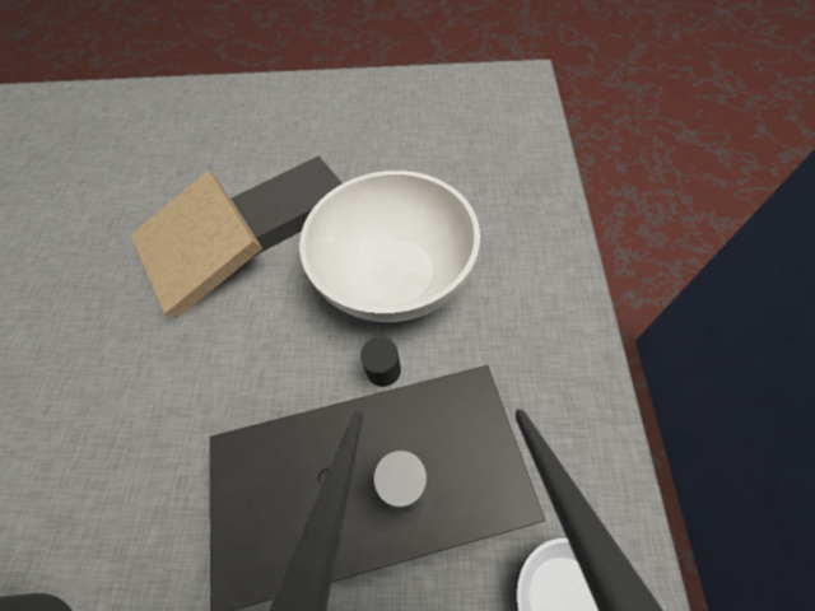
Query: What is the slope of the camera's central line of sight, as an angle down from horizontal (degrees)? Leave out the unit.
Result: 60
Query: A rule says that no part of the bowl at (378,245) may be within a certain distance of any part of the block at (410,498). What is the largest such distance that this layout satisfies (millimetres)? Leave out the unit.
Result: 39
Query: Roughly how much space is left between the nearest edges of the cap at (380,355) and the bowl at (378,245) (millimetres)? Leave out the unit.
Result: 10
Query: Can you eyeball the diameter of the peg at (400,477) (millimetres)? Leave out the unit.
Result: 22
